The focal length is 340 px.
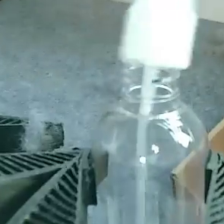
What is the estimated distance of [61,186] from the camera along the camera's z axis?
0.105m

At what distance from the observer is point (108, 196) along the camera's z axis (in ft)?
0.402

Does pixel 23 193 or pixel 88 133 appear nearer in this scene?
pixel 23 193

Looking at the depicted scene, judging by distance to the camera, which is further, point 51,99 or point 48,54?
point 48,54

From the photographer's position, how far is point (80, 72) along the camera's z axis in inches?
17.64

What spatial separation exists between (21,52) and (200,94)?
10.91 inches

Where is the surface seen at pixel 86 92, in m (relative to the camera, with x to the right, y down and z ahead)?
(-0.030, -0.024, 0.415)

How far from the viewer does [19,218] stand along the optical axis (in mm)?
90

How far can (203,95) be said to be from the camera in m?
0.371

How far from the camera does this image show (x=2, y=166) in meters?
0.120

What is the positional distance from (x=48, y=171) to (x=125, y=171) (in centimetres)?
2.5

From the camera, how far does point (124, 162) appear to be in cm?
11.4

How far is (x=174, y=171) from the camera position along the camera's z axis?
0.112 metres

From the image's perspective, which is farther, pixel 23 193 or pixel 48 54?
pixel 48 54

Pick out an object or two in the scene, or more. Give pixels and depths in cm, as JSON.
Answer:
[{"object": "bottle", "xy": [148, 141], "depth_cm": 10.9}]

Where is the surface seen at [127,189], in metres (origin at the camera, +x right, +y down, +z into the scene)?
(0.005, 0.026, 0.117)

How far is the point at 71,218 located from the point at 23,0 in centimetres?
63.0

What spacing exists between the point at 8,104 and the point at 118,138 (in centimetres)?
33.7
